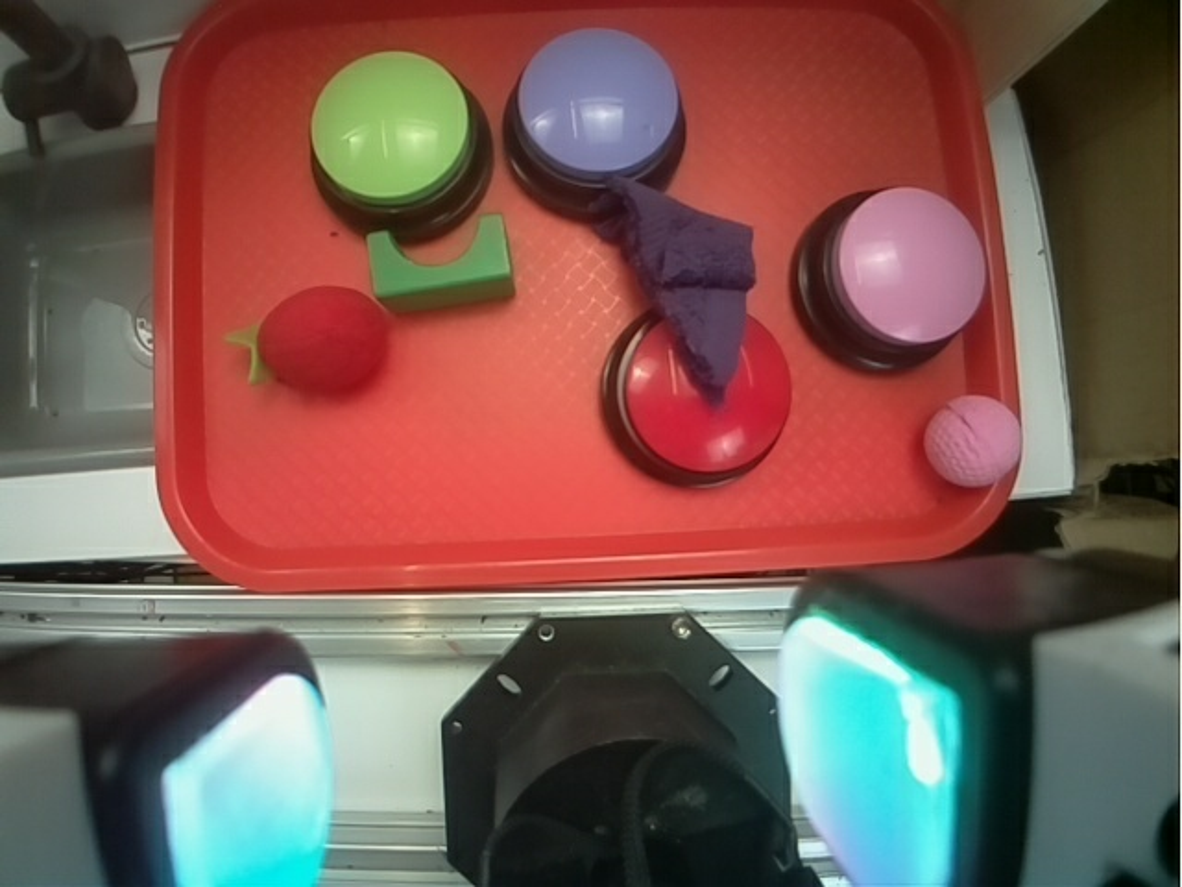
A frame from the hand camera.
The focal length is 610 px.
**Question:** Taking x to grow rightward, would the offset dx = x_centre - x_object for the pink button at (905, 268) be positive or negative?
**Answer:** negative

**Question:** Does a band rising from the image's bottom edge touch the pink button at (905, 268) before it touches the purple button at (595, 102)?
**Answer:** yes

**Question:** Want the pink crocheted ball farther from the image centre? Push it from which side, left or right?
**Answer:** left

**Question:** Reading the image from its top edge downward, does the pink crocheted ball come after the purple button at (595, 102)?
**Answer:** yes

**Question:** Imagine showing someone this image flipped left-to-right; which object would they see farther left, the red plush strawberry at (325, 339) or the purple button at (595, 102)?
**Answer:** the purple button

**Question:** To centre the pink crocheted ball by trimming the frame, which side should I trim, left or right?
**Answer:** left

